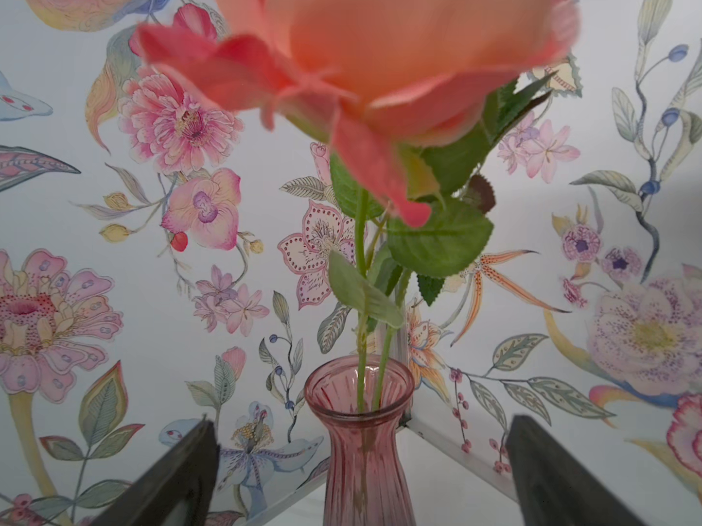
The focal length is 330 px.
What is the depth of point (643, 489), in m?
0.333
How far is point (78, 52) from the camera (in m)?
0.320
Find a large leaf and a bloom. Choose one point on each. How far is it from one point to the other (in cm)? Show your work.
Large leaf: pixel (438, 248), depth ≈ 15.9 cm
Bloom: pixel (13, 327), depth ≈ 31.5 cm
Difference across the image ≈ 38.0 cm
Depth difference = 31.5 − 15.9 = 15.6 cm
Distance = √(difference across the image² + depth difference²) = √(38.0² + 15.6²) = 41.1 cm
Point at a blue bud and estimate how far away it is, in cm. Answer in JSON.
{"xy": [681, 50], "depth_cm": 27.2}
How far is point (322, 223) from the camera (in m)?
0.491
